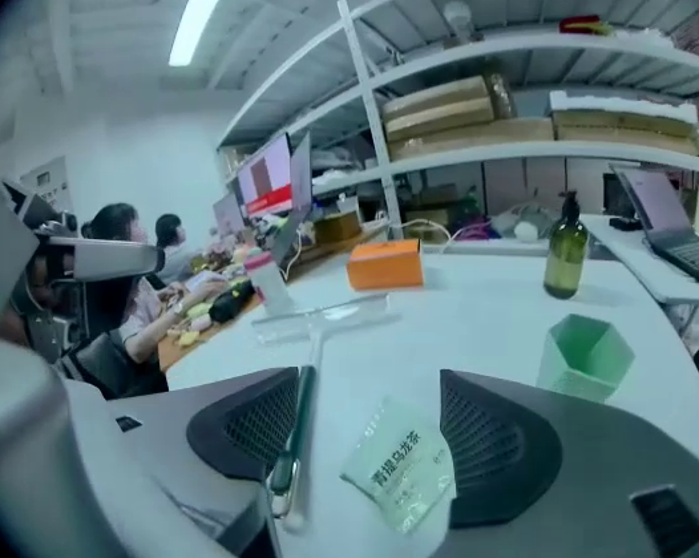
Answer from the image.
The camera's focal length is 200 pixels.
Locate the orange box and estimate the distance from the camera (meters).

386,265, 0.408 meters

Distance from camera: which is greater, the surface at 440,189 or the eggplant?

No eggplant in this image

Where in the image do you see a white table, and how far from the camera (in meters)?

476,318, 0.276 meters

